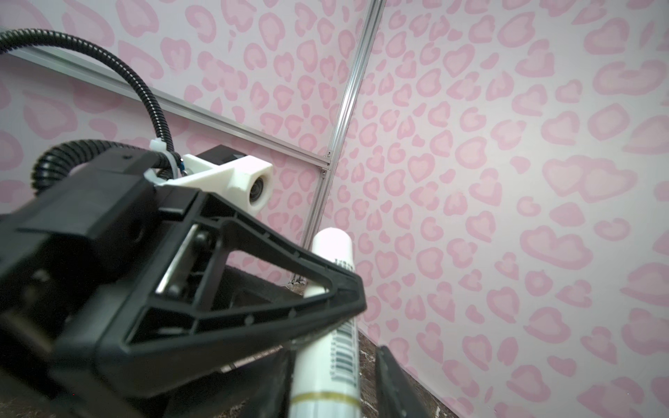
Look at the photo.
Roughly how far is the point at (x=540, y=23) from the point at (x=570, y=145) in the actual scene? Somewhere around 0.263 metres.
Roughly how far is the point at (x=549, y=204) from the point at (x=340, y=123) in the actual scene? Somewhere around 0.581 metres.
Roughly how far is the point at (x=515, y=72) from the point at (x=443, y=37) in the actual scene? Somewhere around 0.217 metres.
Please tell me the depth of the point at (x=540, y=23) as seen from the camera. The depth is 0.504 metres.
